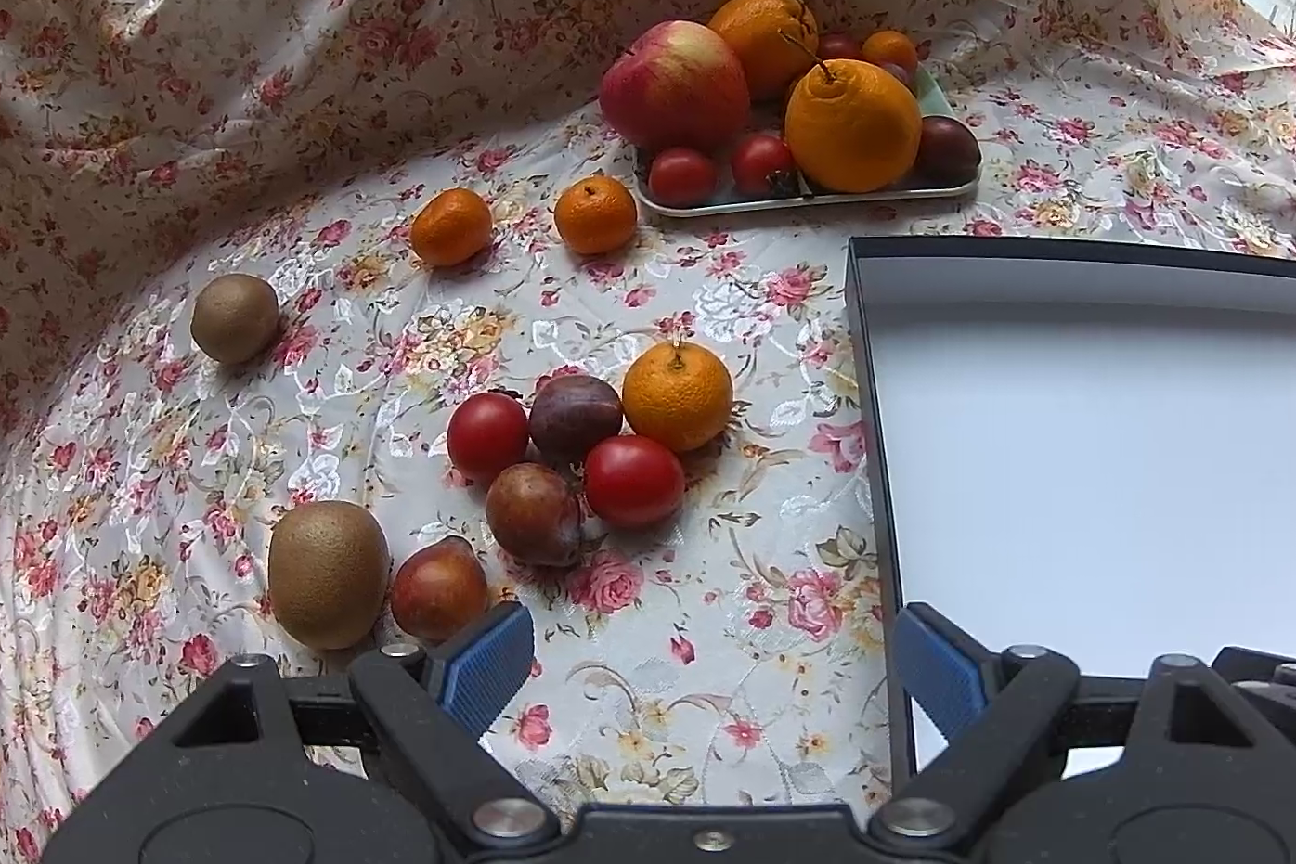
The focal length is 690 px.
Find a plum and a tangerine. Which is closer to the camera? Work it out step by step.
Plum: pixel (439, 590), depth ≈ 22.4 cm
Tangerine: pixel (679, 395), depth ≈ 25.1 cm
Comparison: 22.4 < 25.1
Answer: plum
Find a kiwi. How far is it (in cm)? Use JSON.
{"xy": [328, 573], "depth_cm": 21.8}
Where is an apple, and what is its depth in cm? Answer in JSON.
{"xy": [676, 84], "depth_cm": 30.1}
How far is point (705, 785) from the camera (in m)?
0.215
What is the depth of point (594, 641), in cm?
24.1
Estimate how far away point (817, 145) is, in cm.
30.3
